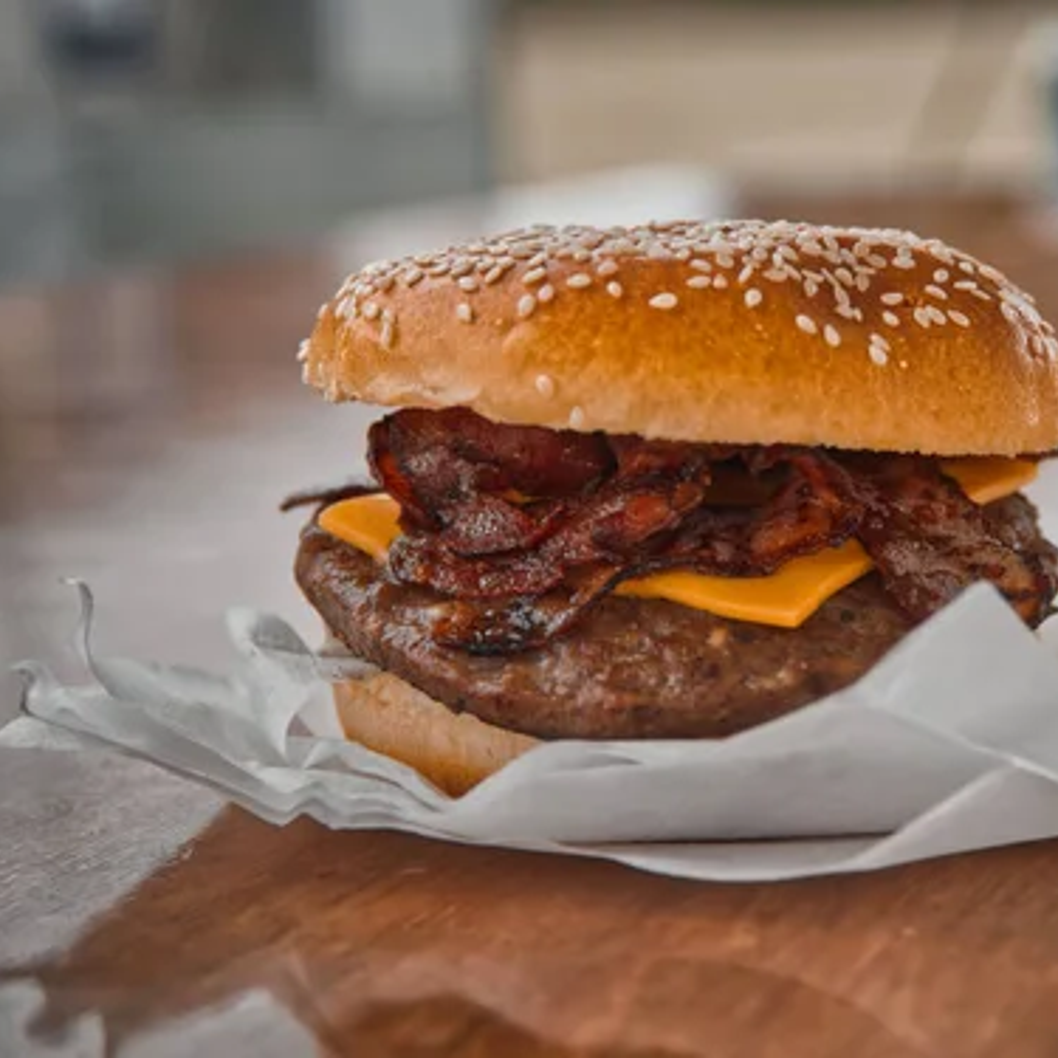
How far away does the bottom bun sit from the point where this was shot? Answer: 41.8 centimeters, roughly.
Length of the melted cheese slice (longest side)? Answer: I'd say 10.9 centimeters.
Kindly provide the distance between the beef patty located at <619, 650> and the golden brown bun crust located at <709, 339>. Answer: About 4.8 centimeters apart.
Distance between the bottom bun located at <424, 732> and the white paper napkin located at <760, 785> please Answer: About 5.9 centimeters apart.
